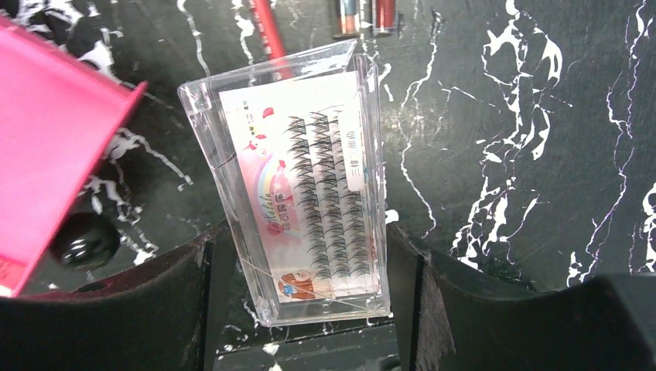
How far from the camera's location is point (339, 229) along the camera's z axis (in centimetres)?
14.7

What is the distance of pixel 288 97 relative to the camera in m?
0.115

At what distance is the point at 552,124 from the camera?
228 millimetres

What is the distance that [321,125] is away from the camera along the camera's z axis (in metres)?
0.121

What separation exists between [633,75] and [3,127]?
0.360m

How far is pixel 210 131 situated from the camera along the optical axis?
0.122m

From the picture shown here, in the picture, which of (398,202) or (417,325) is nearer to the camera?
(417,325)

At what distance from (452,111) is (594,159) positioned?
0.117 m

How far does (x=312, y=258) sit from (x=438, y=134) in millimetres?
127

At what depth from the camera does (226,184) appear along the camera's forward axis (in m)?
0.135

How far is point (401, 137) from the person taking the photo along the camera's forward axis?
0.224 meters

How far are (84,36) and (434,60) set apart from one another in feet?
0.668

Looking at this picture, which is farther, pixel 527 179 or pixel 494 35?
pixel 527 179

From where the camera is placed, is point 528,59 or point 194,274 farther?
point 528,59

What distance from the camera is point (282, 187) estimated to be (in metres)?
0.136

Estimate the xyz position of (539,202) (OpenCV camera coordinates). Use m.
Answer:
(0.160, 0.010, 0.252)

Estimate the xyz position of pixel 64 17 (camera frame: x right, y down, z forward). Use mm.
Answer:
(-145, -94, 183)

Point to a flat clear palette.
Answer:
(310, 193)

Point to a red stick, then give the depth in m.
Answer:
(267, 26), 0.191 m
